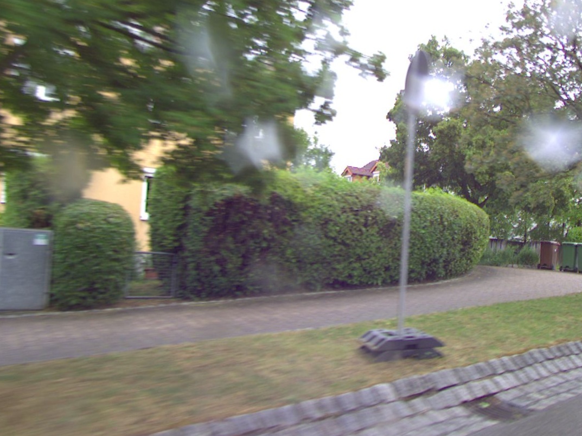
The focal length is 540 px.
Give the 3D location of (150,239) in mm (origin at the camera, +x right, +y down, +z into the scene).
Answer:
(-2678, 399, 10621)

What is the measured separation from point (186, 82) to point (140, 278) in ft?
29.0

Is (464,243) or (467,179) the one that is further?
(467,179)

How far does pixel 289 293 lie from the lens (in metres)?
10.5

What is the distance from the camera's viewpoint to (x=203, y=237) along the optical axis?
9.49 meters

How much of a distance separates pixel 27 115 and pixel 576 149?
801 cm

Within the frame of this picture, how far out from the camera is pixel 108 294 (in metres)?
9.30

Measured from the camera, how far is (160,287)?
32.8 ft

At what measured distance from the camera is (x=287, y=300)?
974 cm

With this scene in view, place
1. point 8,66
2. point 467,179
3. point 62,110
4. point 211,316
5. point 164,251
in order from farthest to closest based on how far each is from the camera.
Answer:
point 467,179 > point 164,251 > point 211,316 > point 8,66 > point 62,110

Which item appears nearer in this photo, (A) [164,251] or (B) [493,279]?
(A) [164,251]

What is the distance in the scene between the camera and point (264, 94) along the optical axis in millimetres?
3650

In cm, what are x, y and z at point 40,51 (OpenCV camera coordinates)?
(-137, -88, 312)

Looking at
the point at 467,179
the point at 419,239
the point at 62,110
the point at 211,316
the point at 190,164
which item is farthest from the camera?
the point at 467,179

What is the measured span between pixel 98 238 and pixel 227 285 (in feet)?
7.97

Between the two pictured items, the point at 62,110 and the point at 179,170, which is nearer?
the point at 62,110

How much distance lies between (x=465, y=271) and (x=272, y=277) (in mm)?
7049

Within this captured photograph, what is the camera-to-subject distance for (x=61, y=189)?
920 centimetres

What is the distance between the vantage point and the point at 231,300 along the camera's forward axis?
386 inches

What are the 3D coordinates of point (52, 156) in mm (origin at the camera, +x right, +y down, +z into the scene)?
(-2457, -616, 5837)

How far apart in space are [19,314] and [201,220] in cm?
301

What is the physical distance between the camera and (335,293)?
1097 centimetres

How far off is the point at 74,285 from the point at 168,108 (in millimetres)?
5842
